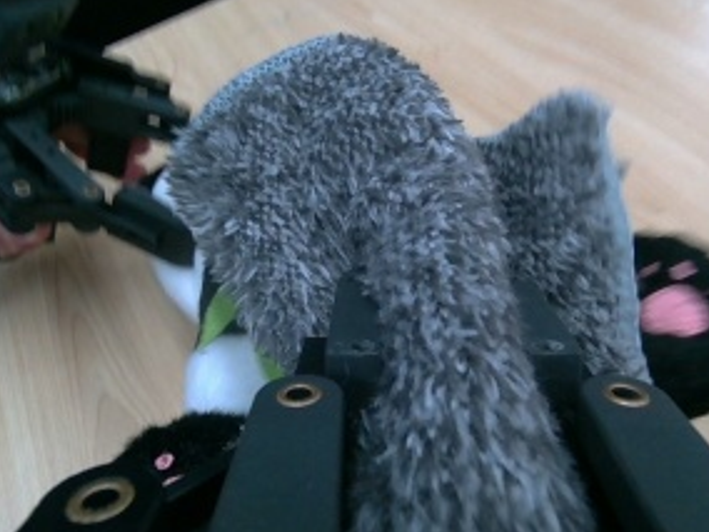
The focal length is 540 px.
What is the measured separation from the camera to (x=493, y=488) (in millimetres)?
63

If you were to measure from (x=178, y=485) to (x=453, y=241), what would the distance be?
53mm

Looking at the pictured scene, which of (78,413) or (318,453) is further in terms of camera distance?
(78,413)

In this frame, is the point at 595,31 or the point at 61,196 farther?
the point at 595,31

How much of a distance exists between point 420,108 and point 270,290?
0.156ft

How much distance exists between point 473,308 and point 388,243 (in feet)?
0.072

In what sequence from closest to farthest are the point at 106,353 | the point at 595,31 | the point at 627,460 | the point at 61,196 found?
1. the point at 627,460
2. the point at 61,196
3. the point at 106,353
4. the point at 595,31

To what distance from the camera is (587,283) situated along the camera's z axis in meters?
0.110

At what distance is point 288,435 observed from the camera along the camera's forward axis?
0.065m

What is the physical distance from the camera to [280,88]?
122 millimetres

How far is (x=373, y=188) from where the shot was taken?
10.2 centimetres

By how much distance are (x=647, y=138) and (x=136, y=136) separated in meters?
0.276

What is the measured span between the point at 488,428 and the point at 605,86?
33.2 cm

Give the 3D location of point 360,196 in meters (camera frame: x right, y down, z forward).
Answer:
(0.001, -0.013, 0.104)

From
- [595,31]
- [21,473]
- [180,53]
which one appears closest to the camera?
[21,473]

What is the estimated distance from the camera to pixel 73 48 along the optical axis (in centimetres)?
25.0

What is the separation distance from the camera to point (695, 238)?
10.20 inches

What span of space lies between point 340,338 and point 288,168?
0.048 m

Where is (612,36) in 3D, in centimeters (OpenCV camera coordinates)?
(17.8, -15.8, 36.4)

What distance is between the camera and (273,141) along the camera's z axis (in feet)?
0.395

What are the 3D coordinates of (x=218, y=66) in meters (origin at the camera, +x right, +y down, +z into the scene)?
(-0.104, -0.154, 0.428)

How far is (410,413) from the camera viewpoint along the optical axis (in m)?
0.072

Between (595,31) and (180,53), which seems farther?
(180,53)
